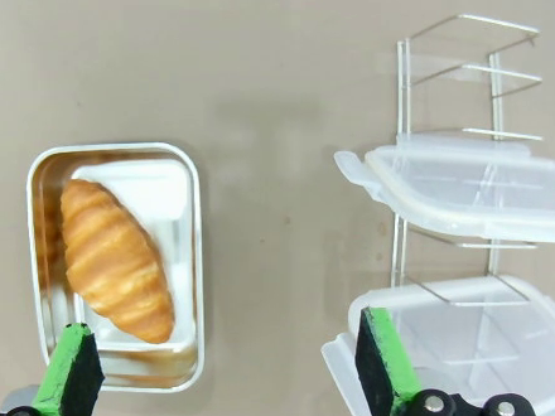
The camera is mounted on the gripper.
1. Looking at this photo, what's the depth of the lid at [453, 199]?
around 21.0 cm
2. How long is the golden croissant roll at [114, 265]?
around 12.6 cm
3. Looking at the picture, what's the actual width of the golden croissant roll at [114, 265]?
around 7.1 cm
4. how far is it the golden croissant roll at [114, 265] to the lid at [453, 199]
around 23.2 cm
